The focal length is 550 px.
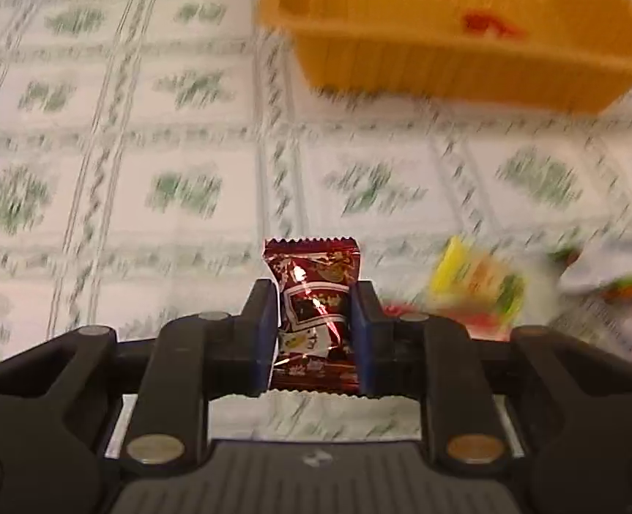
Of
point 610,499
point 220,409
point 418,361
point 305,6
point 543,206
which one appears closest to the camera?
point 610,499

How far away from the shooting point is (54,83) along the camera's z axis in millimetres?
319

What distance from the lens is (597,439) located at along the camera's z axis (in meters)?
0.062

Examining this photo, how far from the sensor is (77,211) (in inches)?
10.45

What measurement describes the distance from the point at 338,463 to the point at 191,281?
195 millimetres

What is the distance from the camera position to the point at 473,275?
247 millimetres

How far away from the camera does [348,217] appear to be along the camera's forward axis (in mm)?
276

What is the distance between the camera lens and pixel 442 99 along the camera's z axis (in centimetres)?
33.2

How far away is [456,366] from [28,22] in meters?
0.419

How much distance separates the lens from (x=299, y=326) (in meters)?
0.145

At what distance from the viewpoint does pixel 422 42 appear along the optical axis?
26.8 centimetres

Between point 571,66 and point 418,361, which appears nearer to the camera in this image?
point 418,361

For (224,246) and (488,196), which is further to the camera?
(488,196)

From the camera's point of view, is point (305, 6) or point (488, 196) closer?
point (488, 196)

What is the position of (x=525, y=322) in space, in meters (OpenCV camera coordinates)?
(0.098, 0.033, 0.245)

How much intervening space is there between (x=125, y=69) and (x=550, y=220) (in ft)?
0.923

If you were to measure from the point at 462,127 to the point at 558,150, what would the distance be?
0.064 metres

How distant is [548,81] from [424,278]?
153mm

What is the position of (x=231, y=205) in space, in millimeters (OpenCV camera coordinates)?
(-43, -26, 276)

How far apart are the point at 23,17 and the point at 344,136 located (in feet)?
0.924

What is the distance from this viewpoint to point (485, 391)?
78 mm

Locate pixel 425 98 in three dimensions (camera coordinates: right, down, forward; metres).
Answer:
(0.070, -0.099, 0.331)

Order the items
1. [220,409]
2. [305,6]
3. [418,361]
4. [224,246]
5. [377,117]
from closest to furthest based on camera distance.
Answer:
[418,361]
[220,409]
[224,246]
[377,117]
[305,6]
